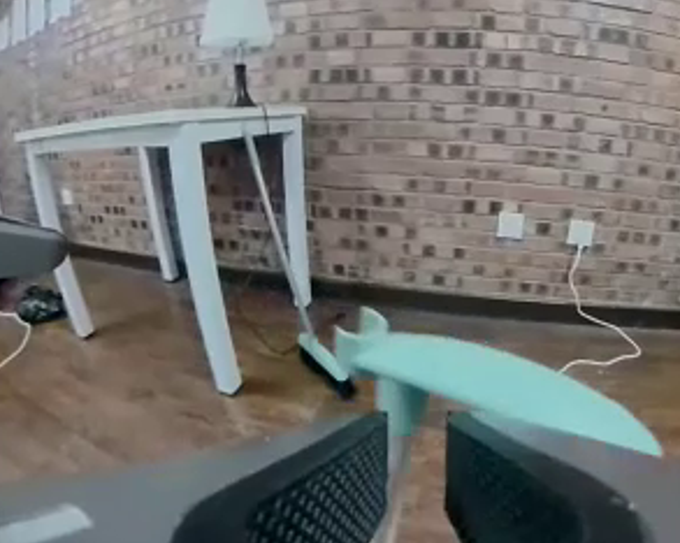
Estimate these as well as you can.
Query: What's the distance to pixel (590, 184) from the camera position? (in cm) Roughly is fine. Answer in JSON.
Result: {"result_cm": 92}
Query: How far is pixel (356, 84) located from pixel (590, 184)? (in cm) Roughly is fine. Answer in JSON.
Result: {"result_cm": 85}
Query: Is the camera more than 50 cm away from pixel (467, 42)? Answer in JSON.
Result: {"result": true}
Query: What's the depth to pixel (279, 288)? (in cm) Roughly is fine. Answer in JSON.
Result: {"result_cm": 151}
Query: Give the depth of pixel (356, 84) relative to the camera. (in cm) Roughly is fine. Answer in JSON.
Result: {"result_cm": 107}
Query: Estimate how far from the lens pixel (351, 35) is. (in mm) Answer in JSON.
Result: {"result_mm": 1002}
